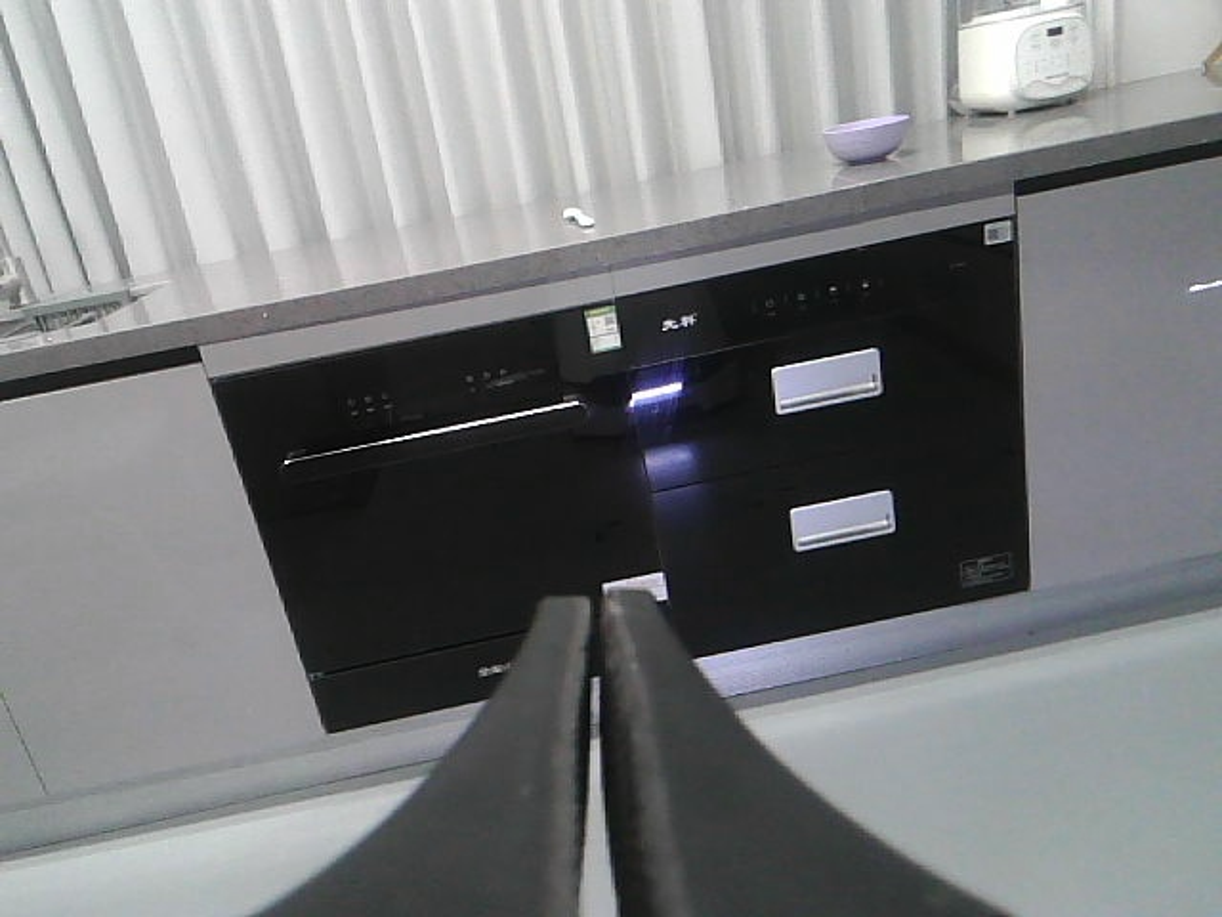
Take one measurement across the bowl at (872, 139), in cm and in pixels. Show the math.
Actual size ≈ 11.1 cm
Endpoints: (830, 147), (903, 134)
Apparent size = √((903 - 830)² + (147 - 134)²) = 74 px
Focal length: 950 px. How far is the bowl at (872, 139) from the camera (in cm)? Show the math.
Distance from the camera = focal length · actual size / apparent size = 950 · 11.1 / 74 = 142.5 cm
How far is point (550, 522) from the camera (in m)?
1.49
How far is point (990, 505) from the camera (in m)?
1.55
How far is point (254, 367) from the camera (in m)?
1.36
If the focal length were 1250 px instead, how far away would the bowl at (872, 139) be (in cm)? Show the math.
Distance from the camera = focal length · actual size / apparent size = 1250 · 11.1 / 74 = 187.5 cm
